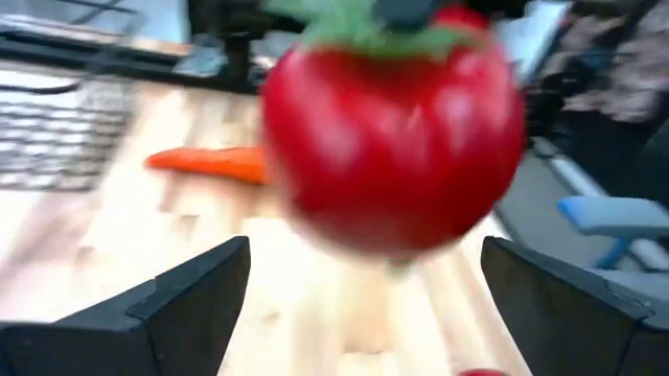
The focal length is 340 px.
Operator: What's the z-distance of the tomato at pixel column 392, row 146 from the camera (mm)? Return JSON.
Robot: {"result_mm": 77}
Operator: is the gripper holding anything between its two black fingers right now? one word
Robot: No
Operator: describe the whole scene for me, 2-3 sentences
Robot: A big, blurry red tomato-like object with a green top fills the upper middle of the view, close to the camera. Behind it is a light wooden tabletop with an orange carrot-like item and a wire grid or basket on the left, and part of another red object shows at the bottom edge. Two black gripper fingers come in from the lower corners, and there's something with a blue part off to the right.
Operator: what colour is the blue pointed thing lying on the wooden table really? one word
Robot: Orange
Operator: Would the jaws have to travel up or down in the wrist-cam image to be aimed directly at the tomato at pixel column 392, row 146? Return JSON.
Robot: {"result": "up"}
